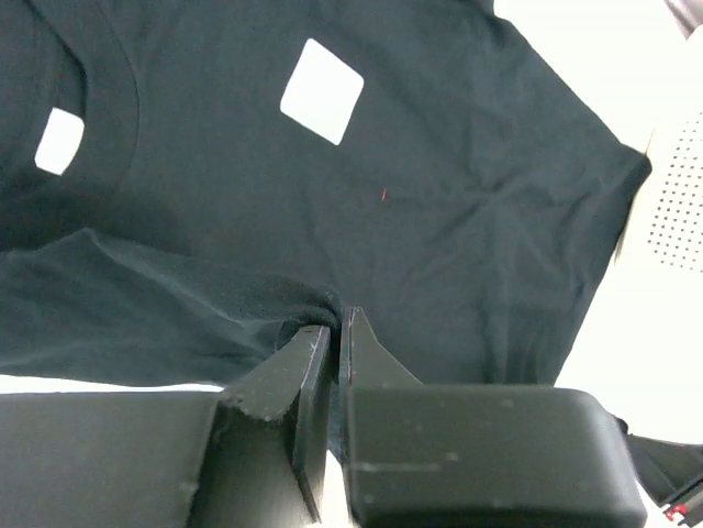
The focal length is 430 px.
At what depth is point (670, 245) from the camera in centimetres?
50.5

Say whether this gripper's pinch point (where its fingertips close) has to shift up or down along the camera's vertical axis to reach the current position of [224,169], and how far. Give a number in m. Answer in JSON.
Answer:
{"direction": "up", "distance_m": 0.082}

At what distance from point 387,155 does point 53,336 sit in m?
0.246

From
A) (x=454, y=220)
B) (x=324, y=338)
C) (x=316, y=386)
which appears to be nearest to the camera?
(x=316, y=386)

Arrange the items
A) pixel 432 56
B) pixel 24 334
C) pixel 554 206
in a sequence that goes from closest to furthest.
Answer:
pixel 24 334 < pixel 432 56 < pixel 554 206

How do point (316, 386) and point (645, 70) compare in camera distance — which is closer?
point (316, 386)

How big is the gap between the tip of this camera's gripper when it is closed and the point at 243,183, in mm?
159

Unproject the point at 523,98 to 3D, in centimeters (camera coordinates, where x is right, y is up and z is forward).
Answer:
(15.5, 16.3, 39.0)

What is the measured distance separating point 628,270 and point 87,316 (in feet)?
1.973

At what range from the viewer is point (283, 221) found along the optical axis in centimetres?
29.5

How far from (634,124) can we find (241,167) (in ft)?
1.570

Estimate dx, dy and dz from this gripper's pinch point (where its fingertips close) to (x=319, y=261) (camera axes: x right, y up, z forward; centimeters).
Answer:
(-2.1, 2.6, 16.9)

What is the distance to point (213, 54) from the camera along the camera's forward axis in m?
0.245

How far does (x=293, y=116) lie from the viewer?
0.913 feet

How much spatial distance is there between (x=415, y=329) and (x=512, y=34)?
0.270 metres

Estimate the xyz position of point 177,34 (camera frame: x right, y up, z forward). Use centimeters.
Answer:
(-9.9, 13.3, 23.3)

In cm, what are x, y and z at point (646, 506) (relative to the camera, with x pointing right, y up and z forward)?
(1.9, -1.5, 2.8)

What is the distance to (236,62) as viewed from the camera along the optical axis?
0.252 meters

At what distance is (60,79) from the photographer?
0.212 metres

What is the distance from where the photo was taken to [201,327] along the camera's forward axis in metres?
0.244

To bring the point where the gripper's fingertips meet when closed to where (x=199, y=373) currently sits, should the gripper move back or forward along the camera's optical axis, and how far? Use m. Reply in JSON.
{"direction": "forward", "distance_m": 0.110}

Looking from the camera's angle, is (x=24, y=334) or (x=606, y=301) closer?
(x=24, y=334)

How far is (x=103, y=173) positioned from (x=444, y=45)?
0.848 ft

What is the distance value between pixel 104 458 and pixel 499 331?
465mm

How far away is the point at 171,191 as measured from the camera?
25.1 cm

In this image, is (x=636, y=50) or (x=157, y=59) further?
(x=636, y=50)

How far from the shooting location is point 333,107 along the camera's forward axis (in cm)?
29.2
